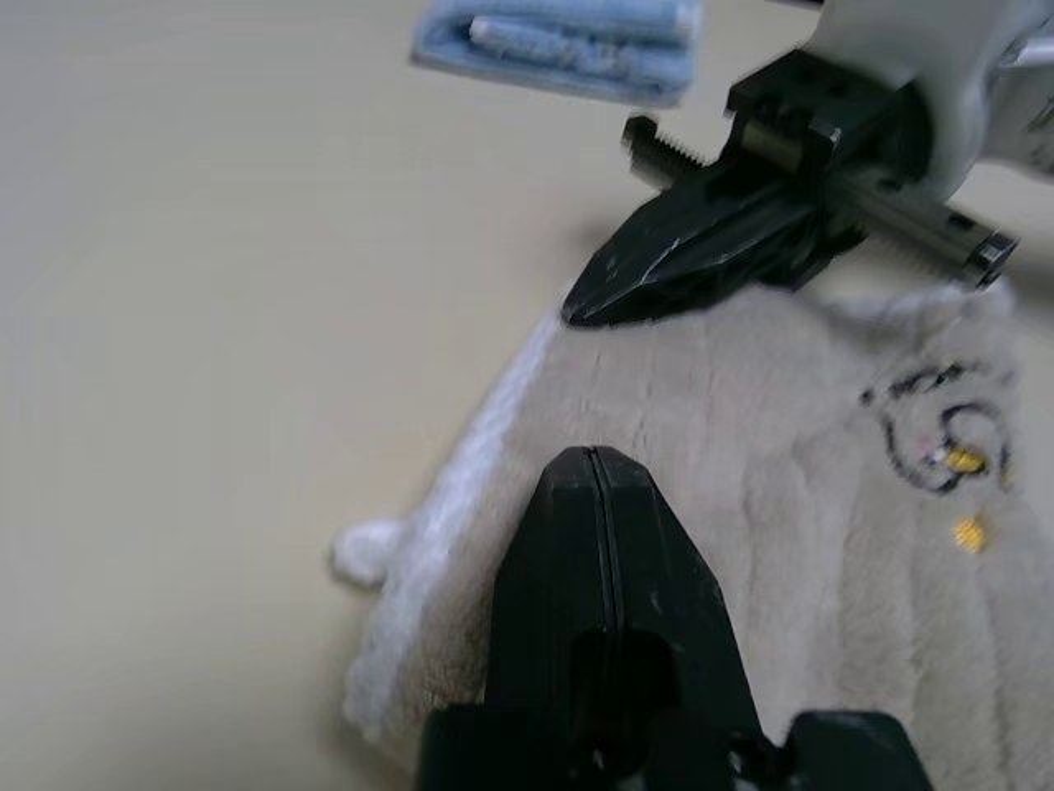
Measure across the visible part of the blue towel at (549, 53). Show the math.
Actual span ≈ 16.8 cm
Edges: (414, 53), (694, 53)
Span in pixels = 694 − 414 = 280 px
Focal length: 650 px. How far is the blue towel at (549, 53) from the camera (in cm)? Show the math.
Depth = focal length × actual span ÷ span in pixels = 650 × 16.8 ÷ 280 = 39.0 cm
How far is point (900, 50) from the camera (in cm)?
19.5
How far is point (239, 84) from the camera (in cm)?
35.9
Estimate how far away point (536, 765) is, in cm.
6.3
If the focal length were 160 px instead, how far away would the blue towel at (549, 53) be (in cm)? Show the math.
Depth = focal length × actual span ÷ span in pixels = 160 × 16.8 ÷ 280 = 9.6 cm
